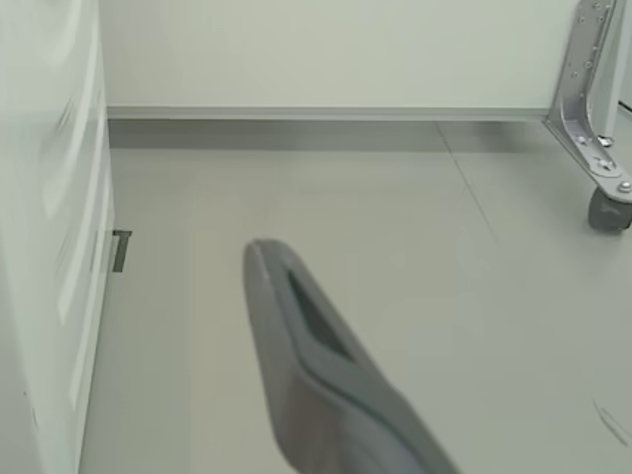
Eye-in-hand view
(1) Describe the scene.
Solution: A grey gripper finger points out over a smooth, pale grey floor. A white ridged object stands along the left side, and a pale panel or wall runs across the back. At the upper right is a metal leg with a dark wheel.
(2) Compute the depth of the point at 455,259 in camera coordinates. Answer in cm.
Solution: 89.2 cm
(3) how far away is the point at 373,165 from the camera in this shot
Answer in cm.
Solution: 104.9 cm
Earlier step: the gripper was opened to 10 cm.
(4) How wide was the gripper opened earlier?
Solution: 10 cm
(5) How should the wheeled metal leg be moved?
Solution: Push it gently and steadily so it rolls, keeping the gripper clear of the wheel.
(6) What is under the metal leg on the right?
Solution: A dark wheel
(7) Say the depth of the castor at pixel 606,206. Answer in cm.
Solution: 94.6 cm
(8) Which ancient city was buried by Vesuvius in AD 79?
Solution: Pompeii
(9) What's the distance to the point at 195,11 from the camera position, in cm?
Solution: 89.2 cm
